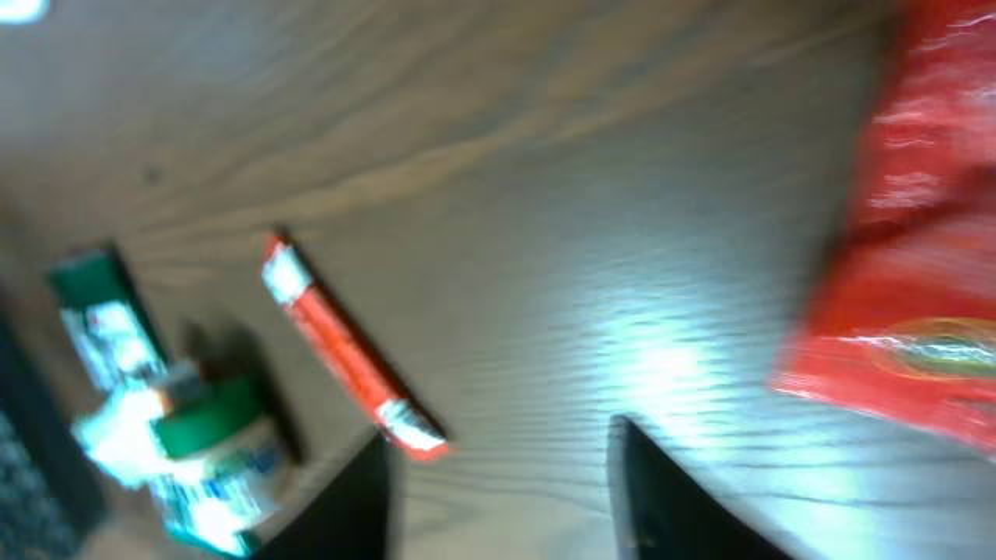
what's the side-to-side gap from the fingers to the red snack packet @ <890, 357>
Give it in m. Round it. right: 0.12
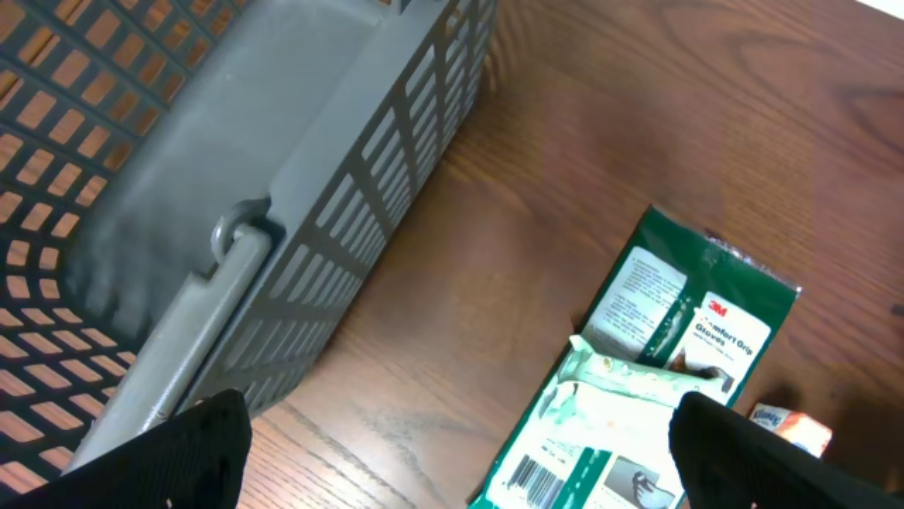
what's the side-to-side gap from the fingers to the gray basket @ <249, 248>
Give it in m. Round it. left: 0.06
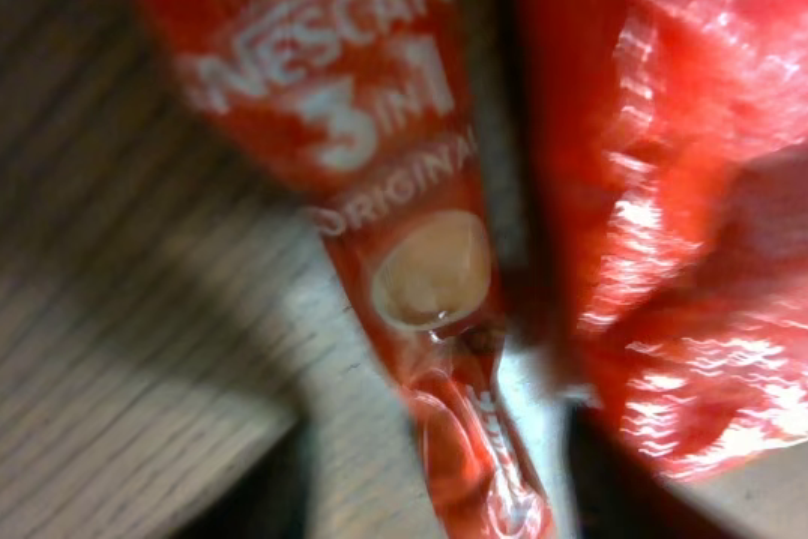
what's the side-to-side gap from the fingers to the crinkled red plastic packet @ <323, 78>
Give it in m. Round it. left: 0.01
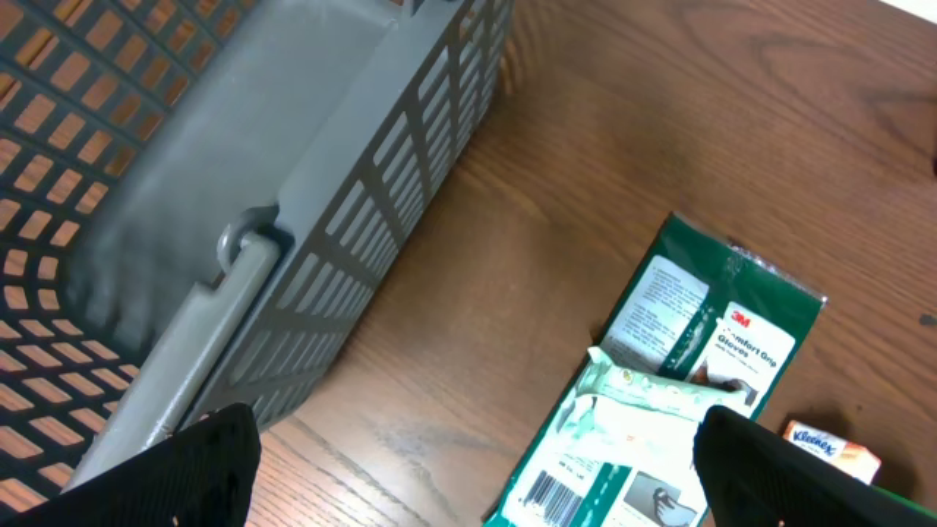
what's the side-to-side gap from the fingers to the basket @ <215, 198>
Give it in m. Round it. left: 0.22
